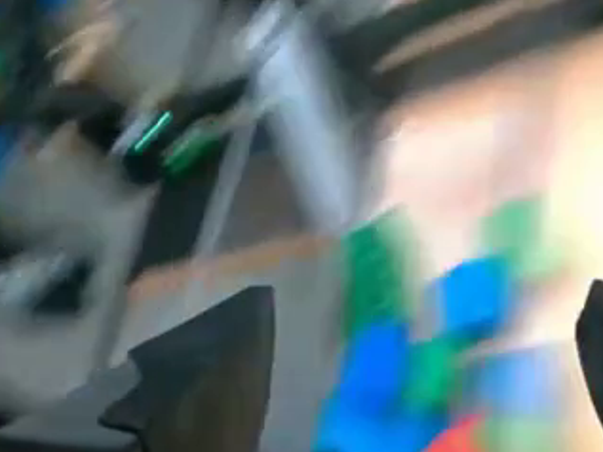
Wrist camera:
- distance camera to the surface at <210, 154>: 49.9 centimetres
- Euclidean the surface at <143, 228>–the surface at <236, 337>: 46.4 centimetres
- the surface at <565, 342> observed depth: 25.8 centimetres
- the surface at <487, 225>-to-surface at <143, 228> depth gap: 22.5 centimetres
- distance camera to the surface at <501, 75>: 34.7 centimetres
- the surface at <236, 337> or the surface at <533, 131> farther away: the surface at <533, 131>
